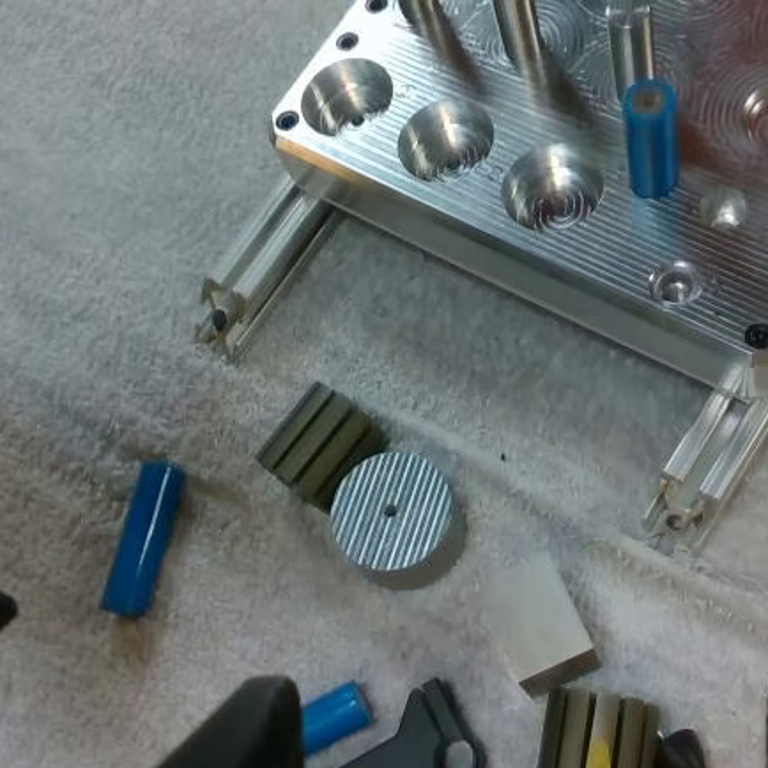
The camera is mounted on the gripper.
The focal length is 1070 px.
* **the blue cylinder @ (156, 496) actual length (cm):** 6.5
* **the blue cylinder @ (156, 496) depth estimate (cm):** 45.8
